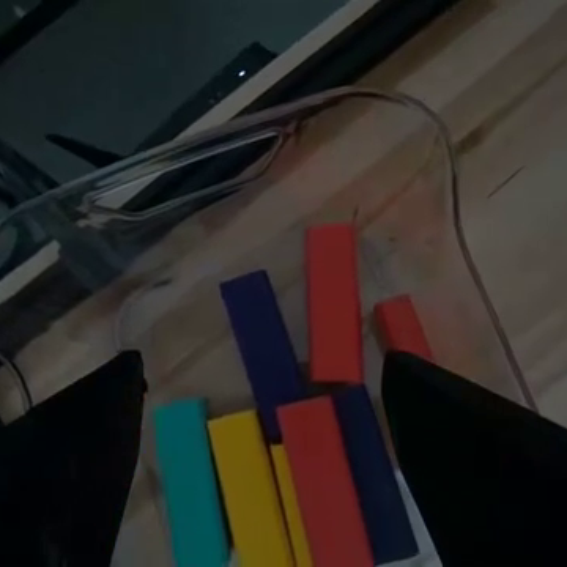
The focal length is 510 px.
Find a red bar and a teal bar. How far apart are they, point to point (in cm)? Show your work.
Red bar: pixel (333, 265), depth ≈ 24.3 cm
Teal bar: pixel (199, 537), depth ≈ 22.9 cm
Difference across the image ≈ 13.9 cm
Depth difference = 24.3 - 22.9 = 1.4 cm
Total distance = sqrt(difference across the image^2 + depth difference^2) = sqrt(13.9^2 + 1.4^2) = 14.0 cm
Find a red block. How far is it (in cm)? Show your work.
Position in the image: (307, 418)
Edge pixels: (297, 493), (352, 479)
Apparent size = sqrt((352 - 297)^2 + (493 - 479)^2) = 57 px
Actual size ≈ 2.4 cm
Depth = focal length * actual size / apparent size = 510 * 2.4 / 57 = 21.5 cm
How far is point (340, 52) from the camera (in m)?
0.265
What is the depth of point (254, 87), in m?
0.275
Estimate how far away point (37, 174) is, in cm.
124.6
